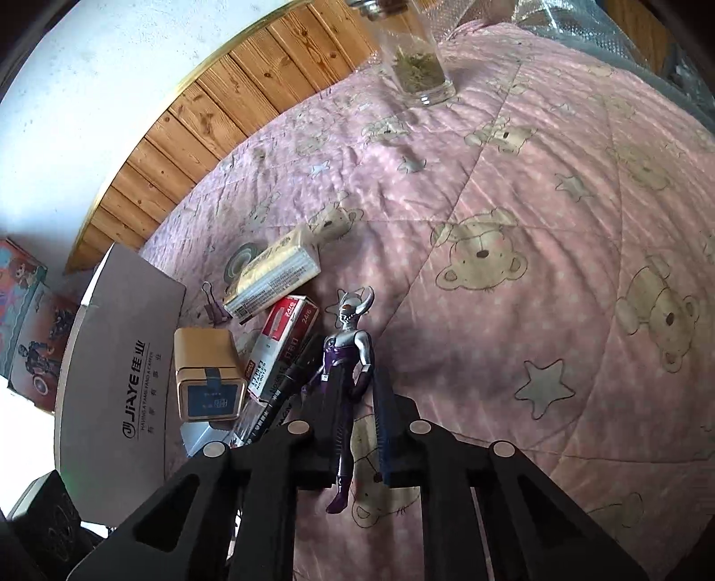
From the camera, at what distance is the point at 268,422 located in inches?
5.95

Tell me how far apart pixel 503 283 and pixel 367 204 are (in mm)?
126

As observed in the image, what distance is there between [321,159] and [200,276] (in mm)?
205

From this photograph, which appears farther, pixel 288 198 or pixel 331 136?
pixel 331 136

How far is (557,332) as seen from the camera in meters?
0.108

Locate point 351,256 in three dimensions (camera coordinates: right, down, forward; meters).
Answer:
(-0.005, -0.033, 0.194)

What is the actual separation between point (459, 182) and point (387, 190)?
59mm

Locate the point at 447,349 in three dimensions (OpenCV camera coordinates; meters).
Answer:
(0.045, 0.023, 0.134)

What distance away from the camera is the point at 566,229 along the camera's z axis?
124 millimetres

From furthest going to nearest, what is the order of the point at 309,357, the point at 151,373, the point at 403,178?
the point at 151,373 → the point at 403,178 → the point at 309,357

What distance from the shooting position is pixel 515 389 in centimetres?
10.9

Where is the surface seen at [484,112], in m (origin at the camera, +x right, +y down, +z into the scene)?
(0.125, -0.189, 0.202)

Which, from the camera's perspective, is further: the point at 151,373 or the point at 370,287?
the point at 151,373

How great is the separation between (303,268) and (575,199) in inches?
7.44

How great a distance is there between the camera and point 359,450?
0.427 ft

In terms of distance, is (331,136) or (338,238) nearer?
(338,238)

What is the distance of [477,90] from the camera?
0.736ft

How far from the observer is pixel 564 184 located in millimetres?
135

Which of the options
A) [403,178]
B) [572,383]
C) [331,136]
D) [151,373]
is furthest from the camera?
[331,136]

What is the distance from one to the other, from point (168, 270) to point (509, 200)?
19.25 inches

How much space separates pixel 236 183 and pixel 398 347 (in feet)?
1.337

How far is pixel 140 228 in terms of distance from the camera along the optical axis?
597mm

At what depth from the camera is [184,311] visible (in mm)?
289
